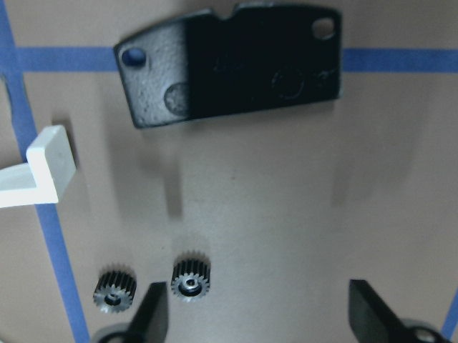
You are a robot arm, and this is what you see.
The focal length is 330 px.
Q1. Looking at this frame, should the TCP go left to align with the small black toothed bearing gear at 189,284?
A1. Yes.

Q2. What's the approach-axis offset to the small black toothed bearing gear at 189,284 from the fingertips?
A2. 1 inch.

